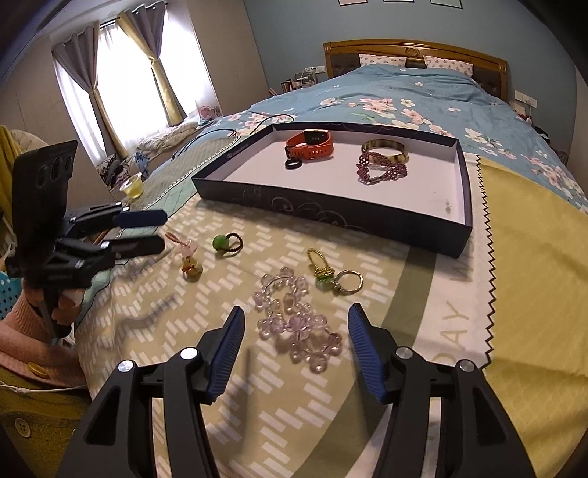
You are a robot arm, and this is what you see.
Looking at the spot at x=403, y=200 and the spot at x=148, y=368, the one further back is the spot at x=403, y=200.
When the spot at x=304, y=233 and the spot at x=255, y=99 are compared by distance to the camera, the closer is the spot at x=304, y=233.
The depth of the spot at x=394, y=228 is 6.1 inches.
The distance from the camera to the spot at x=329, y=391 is 4.1 inches.
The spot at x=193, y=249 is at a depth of 8.2 inches.
